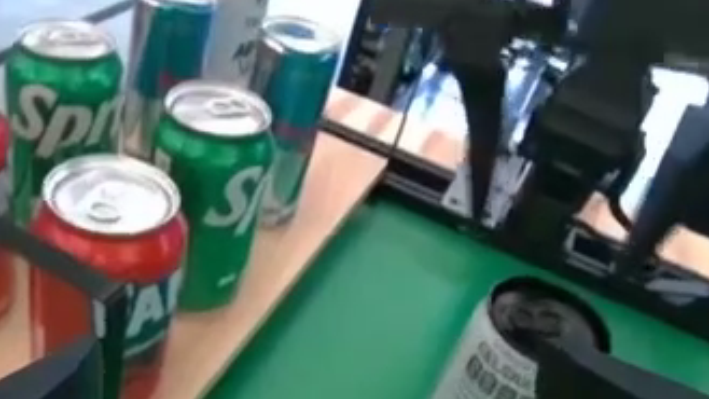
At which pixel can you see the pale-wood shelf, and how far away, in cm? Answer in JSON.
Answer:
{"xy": [251, 296], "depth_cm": 43.9}

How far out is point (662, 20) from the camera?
265mm

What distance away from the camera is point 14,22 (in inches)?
113.65

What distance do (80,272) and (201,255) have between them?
0.15m

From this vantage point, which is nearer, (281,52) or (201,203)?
(201,203)

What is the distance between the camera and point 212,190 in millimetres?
349

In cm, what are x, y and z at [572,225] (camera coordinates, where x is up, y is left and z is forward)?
(-2.3, -18.3, 62.7)

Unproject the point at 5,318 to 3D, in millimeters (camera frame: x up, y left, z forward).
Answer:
(-65, 193, 359)

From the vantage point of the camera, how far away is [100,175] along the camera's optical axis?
287 mm

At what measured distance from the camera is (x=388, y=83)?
258.6 centimetres

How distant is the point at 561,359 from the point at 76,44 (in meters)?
0.35

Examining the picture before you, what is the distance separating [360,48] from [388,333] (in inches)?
91.81

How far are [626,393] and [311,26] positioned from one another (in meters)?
0.40

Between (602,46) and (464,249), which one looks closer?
(602,46)

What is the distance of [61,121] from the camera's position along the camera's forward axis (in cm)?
37.2

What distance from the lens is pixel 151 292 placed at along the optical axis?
0.916ft

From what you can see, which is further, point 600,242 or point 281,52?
point 600,242

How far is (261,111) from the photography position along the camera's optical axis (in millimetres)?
371
